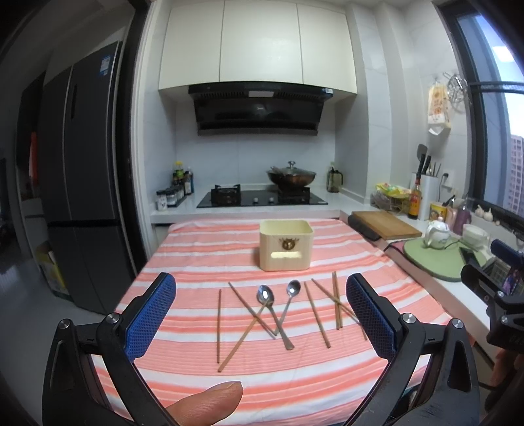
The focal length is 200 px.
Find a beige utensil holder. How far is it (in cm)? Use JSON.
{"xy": [286, 242], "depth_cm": 58.0}
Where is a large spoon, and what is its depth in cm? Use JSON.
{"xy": [264, 295], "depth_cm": 47.8}
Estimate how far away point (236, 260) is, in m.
0.673
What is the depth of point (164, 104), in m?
1.080
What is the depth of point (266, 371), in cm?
28.5
